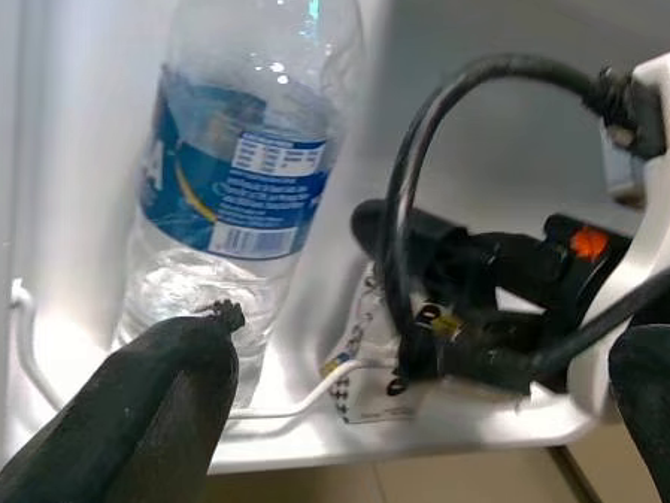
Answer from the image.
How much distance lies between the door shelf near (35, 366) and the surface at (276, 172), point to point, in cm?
I'd say 11.7 cm.
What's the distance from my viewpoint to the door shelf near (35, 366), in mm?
I'd say 227 mm.
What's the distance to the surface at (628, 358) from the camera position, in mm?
92 mm.
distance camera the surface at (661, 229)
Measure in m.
That's 0.176 m.
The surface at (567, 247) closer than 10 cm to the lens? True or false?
False
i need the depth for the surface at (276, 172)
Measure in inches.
Roughly 7.9 in from the viewpoint.
